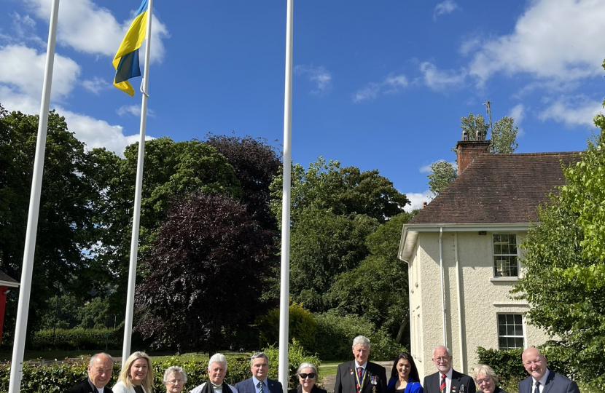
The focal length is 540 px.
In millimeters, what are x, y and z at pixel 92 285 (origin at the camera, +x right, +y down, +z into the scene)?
(-13851, 5881, 35625)

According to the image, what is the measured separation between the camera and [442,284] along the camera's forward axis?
66.8 ft

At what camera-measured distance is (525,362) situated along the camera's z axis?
5973 mm

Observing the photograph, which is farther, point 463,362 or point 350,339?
point 350,339

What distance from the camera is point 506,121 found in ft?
160

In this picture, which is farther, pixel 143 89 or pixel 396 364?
pixel 143 89

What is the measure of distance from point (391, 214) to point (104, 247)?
83.4ft

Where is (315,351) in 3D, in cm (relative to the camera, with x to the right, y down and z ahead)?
(72, 878, 3052)

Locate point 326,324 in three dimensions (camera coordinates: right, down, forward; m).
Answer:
(1.38, 7.50, 31.52)

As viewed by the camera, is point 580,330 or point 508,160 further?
point 508,160

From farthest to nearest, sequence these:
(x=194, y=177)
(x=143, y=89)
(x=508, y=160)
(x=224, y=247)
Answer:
(x=194, y=177), (x=508, y=160), (x=224, y=247), (x=143, y=89)

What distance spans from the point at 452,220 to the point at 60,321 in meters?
74.0

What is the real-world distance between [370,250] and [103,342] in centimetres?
2220

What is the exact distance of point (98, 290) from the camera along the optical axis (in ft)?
118

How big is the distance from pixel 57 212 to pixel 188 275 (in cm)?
2204

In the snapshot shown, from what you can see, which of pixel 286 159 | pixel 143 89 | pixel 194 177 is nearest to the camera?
pixel 286 159

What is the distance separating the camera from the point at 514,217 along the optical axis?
20.4m

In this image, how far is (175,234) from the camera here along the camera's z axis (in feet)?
59.1

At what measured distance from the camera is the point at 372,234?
36.7 meters

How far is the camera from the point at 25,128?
3256 cm

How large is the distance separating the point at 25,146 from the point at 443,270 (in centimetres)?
2544

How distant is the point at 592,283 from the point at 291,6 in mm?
8635

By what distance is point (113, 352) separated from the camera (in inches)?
1535
